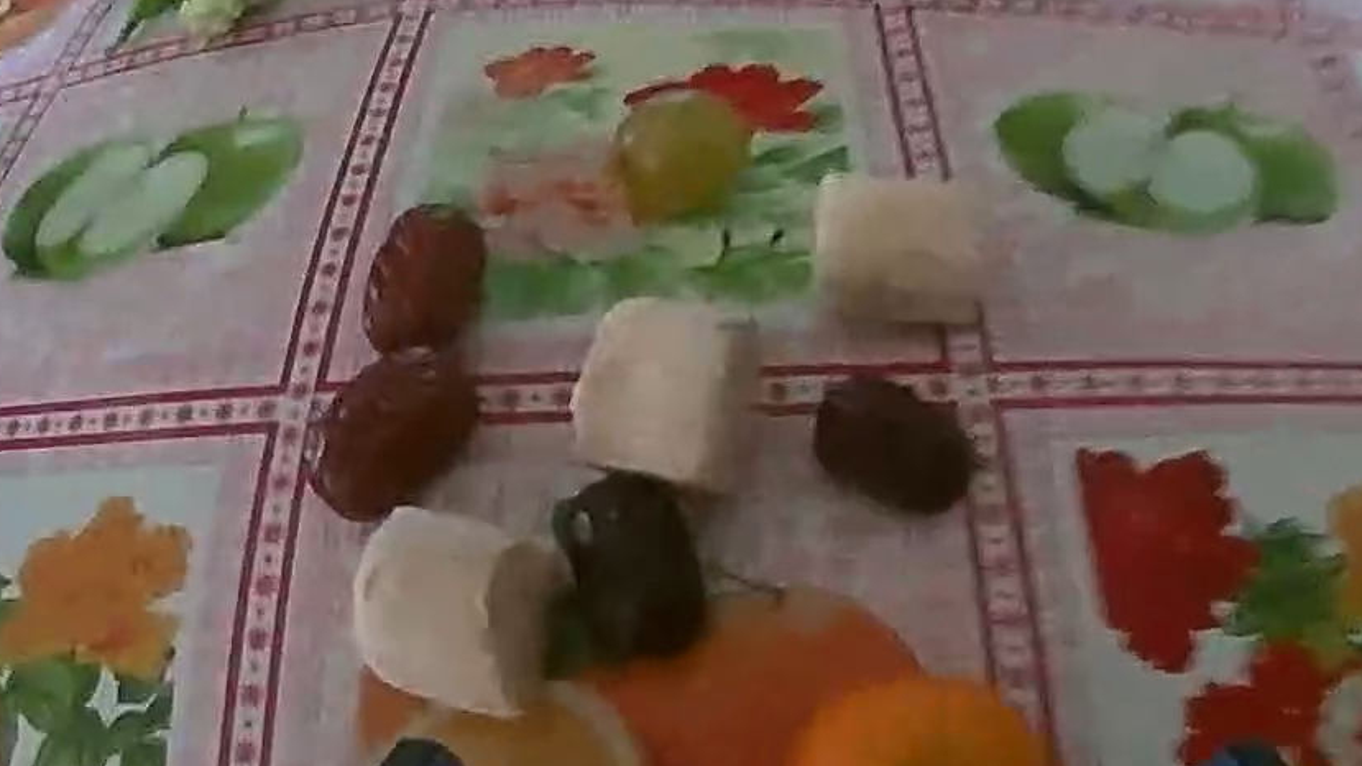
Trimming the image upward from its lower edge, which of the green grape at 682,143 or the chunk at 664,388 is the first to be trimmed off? the chunk
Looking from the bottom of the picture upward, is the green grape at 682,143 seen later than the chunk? yes
